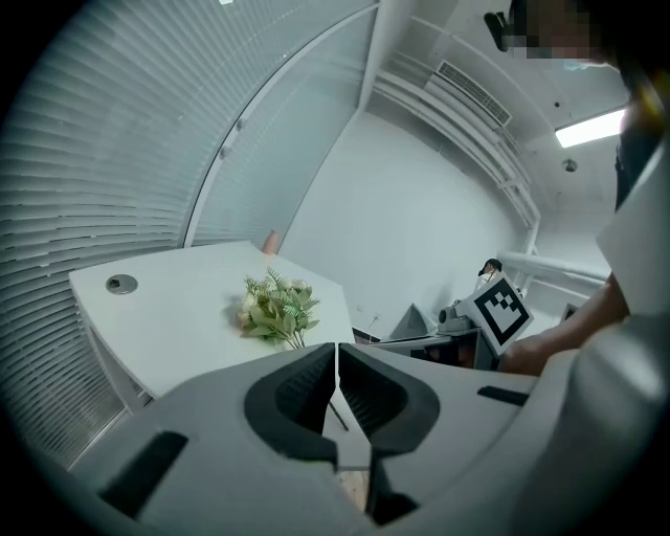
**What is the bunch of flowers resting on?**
The flowers are lying on a white table.

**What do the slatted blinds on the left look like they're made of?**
They look like they're made of thin metal or plastic slats.

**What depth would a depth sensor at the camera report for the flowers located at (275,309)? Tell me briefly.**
Somewhere near 27.5 cm.

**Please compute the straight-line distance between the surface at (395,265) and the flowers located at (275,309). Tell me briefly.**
172.1 cm or so.

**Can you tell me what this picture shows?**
A wide-angle view past a gripper's jaws shows a bouquet on a white table in a pale room with blinds, with a person at the right near a black-and-white square marker.

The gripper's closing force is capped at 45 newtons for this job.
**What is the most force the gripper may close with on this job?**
The gripper may close with at most 45 newtons.

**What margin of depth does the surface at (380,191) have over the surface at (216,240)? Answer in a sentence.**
The surface at (380,191) is farther by 104.5 cm.

